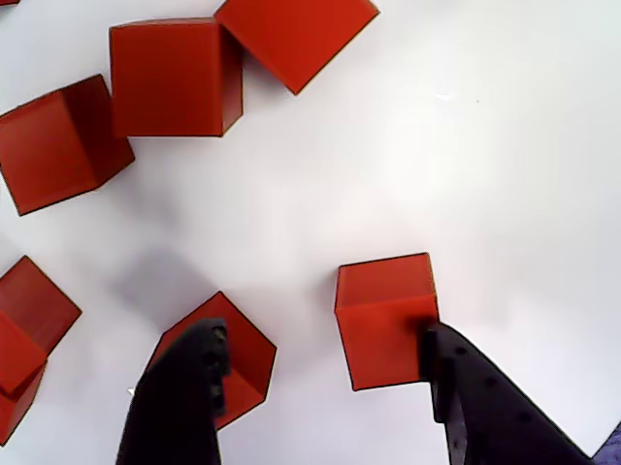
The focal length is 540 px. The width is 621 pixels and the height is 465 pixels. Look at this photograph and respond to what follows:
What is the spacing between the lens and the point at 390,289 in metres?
0.114

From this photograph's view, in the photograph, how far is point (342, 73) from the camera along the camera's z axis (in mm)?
111

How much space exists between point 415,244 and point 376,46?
4.7cm

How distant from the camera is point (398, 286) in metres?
0.115

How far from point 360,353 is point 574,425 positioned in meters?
0.083

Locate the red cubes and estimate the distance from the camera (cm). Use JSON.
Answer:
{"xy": [385, 318], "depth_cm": 11.1}

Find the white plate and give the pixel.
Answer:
[485,145]

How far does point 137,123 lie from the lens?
3.55 inches

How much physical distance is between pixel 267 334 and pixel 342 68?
70mm

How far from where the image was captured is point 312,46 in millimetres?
85

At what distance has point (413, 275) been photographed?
0.386ft

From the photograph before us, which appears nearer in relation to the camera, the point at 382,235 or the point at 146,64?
the point at 146,64

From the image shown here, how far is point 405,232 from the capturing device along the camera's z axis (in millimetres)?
125

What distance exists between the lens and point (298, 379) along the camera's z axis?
142mm

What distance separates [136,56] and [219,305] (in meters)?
0.066

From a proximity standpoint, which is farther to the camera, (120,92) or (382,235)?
(382,235)

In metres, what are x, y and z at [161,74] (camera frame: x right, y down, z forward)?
(-0.034, -0.028, 0.086)

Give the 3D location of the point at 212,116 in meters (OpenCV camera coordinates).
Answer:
(-0.024, -0.020, 0.090)
